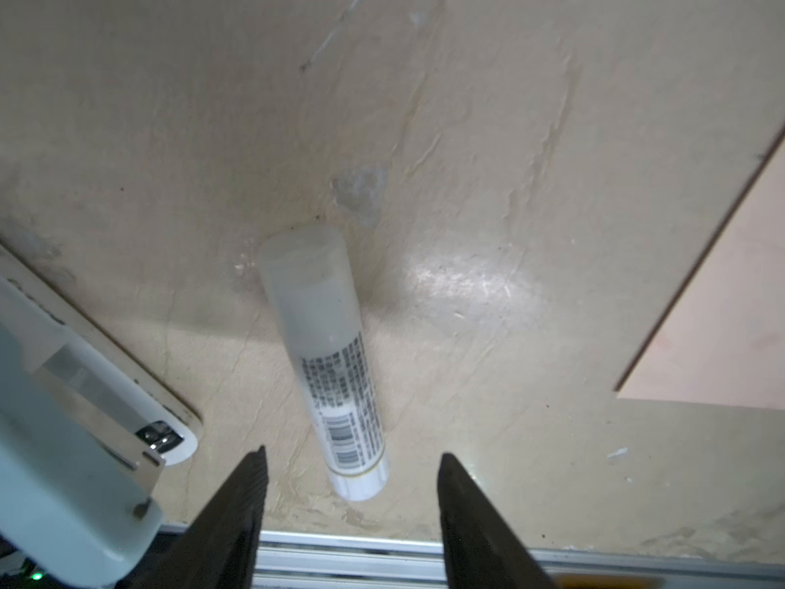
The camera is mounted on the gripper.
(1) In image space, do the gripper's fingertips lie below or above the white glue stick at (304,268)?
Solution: below
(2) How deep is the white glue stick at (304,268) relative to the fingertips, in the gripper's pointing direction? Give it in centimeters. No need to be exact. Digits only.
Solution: 2
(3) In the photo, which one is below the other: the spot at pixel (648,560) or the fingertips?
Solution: the spot at pixel (648,560)
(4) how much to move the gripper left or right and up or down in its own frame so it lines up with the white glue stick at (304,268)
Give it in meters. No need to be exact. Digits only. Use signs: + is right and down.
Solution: (-0.01, -0.05)
